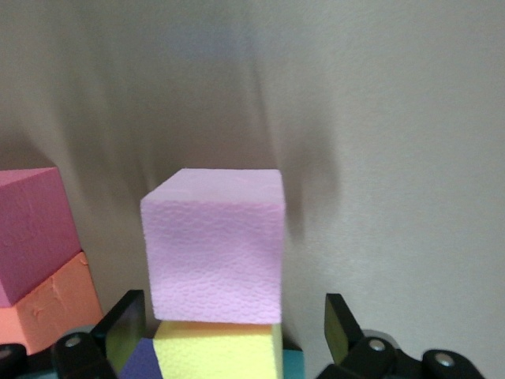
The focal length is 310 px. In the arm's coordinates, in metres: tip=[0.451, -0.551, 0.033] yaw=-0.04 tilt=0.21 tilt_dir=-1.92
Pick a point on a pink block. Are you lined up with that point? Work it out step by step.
Pink block: at (213, 223)
Spot straight below the gripper: (235, 308)
Offset right in the image ≈ -0.002 m
Offset up in the image ≈ 0.061 m
Image right, in the arm's axes = (cos(yaw), sin(yaw)) = (cos(-0.04), sin(-0.04)) = (0.999, -0.040)
Image up, in the arm's axes = (-sin(yaw), cos(yaw)) = (0.040, 0.999)
Move = offset right * image right + offset up * image up = -0.002 * (0.999, -0.040) + 0.061 * (0.040, 0.999) = (0.000, 0.061) m
New position = tip + move = (0.451, -0.551) + (0.000, 0.061) = (0.451, -0.490) m
Length of the move = sqrt(0.000^2 + 0.061^2) = 0.061 m
Lined up (within 0.02 m)? 0.061 >= 0.02, so no
